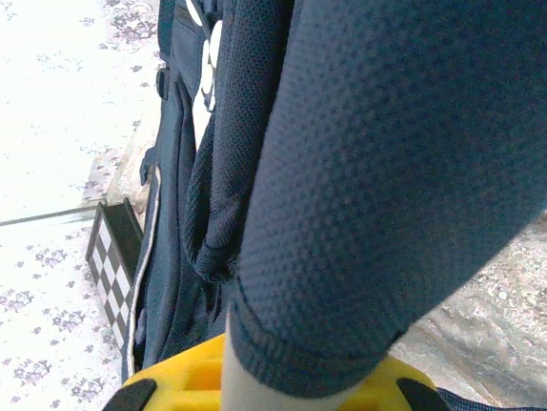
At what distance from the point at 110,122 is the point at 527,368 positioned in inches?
19.37

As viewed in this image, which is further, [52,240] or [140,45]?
[52,240]

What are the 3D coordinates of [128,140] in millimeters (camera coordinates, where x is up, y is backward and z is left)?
(95, -540, 212)

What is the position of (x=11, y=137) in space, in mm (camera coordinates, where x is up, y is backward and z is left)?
(83, -448, 319)

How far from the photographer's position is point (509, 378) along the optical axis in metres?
0.199

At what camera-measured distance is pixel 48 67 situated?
361 mm

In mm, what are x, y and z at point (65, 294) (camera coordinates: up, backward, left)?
(-152, -638, 358)

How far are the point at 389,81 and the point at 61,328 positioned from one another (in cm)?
71.1

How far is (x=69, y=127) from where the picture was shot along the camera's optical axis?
0.466m

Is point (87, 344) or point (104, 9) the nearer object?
point (104, 9)

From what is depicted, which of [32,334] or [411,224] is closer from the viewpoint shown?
[411,224]

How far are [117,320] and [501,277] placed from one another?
554 millimetres

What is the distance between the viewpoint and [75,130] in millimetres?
478

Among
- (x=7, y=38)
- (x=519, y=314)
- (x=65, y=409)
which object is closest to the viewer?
(x=519, y=314)

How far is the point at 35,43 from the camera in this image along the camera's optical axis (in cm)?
33.1

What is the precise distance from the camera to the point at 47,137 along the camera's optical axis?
0.472 metres

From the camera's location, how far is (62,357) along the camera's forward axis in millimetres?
597

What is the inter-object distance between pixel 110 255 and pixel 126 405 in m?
0.549

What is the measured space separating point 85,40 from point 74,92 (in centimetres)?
7.9

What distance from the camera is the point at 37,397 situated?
559 millimetres

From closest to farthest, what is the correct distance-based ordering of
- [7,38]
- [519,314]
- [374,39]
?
[374,39]
[519,314]
[7,38]

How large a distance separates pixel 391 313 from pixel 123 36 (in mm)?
396

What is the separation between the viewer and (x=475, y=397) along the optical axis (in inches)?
8.48
